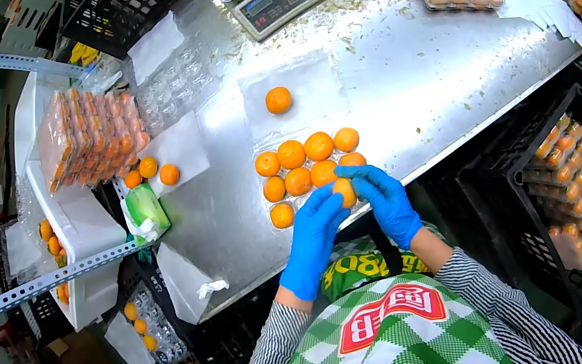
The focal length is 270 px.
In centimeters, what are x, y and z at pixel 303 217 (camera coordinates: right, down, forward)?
(1.8, 5.1, 39.1)

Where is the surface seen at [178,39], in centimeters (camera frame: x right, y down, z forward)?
(-33.4, -41.0, 63.8)

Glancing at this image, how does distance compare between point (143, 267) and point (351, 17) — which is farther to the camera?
point (143, 267)

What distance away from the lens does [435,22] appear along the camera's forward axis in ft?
1.524

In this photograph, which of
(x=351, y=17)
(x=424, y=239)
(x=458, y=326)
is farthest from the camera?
(x=351, y=17)

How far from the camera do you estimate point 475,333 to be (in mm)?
156

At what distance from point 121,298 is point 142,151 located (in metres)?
0.452

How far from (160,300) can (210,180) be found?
1.144 ft

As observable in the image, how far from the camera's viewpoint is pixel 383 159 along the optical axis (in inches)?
19.64

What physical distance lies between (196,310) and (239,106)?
0.526m

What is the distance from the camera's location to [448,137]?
1.527ft

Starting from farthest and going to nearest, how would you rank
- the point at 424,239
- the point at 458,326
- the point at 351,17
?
the point at 351,17 → the point at 424,239 → the point at 458,326

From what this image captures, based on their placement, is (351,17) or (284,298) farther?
(351,17)

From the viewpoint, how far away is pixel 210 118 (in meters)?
0.611

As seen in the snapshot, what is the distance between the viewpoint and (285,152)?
0.509 m

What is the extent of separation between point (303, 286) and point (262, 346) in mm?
112

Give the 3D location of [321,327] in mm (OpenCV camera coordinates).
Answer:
(32, 169, 277)

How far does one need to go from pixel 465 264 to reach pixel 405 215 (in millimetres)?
116

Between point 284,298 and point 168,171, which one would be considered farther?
point 168,171

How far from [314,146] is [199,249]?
0.378 m

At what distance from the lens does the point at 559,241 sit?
398 mm

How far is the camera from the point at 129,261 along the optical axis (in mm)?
634

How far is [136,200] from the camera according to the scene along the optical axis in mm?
601
